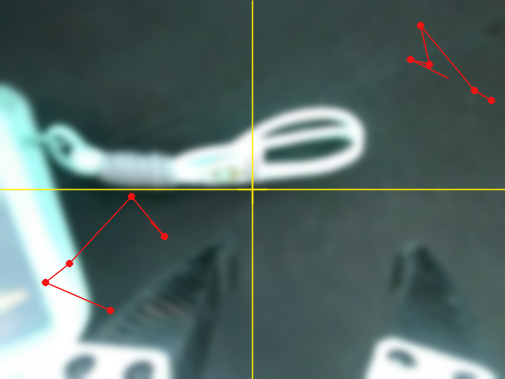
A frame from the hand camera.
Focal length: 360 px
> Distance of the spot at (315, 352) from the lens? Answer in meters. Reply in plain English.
The distance between the lens and the spot at (315, 352) is 0.21m.
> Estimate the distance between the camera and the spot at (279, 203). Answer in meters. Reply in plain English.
The spot at (279, 203) appears at a camera distance of 0.20m.
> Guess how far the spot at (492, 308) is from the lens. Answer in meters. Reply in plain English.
Along the camera's viewing axis, the spot at (492, 308) is 0.21m out.
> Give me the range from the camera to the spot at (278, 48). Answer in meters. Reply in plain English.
The camera sees the spot at (278, 48) at a depth of 0.20m.
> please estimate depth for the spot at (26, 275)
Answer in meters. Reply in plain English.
By my estimate, the spot at (26, 275) is 0.19m from the camera.
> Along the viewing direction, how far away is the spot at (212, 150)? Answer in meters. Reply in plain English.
In this image, the depth of the spot at (212, 150) is roughly 0.19m.
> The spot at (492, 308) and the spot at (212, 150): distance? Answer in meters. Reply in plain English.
The direct distance between the spot at (492, 308) and the spot at (212, 150) works out to 0.19m.
